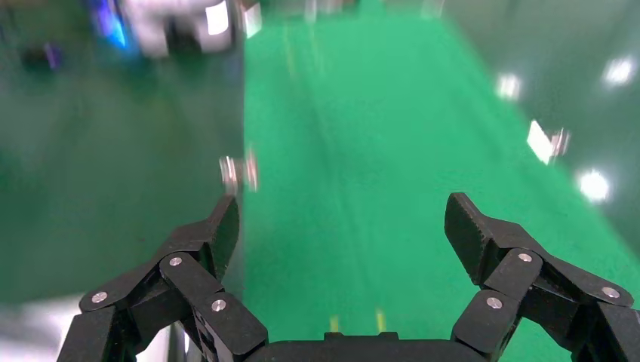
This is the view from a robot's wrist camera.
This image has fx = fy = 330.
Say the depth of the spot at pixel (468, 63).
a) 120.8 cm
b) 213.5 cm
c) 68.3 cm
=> c
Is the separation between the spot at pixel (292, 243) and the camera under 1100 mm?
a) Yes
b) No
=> a
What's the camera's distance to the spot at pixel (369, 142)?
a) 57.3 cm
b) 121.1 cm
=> a
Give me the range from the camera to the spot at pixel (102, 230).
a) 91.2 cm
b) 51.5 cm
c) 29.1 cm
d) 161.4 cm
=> b
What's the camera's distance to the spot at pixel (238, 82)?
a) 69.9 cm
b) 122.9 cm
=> a
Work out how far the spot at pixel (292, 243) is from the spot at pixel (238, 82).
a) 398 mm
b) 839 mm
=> a
